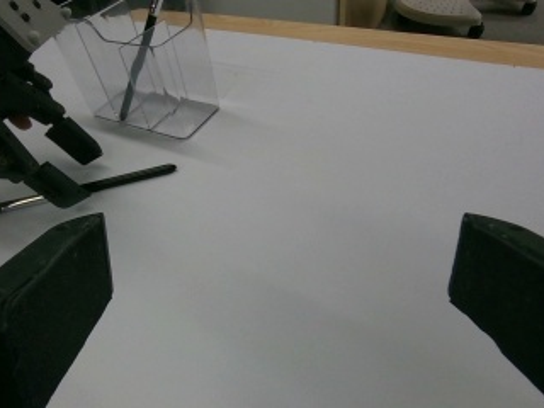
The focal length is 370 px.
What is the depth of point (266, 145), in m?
0.309
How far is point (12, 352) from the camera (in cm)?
5.7
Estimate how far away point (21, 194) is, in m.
0.307
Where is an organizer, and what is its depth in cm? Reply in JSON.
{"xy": [141, 72], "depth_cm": 29.2}
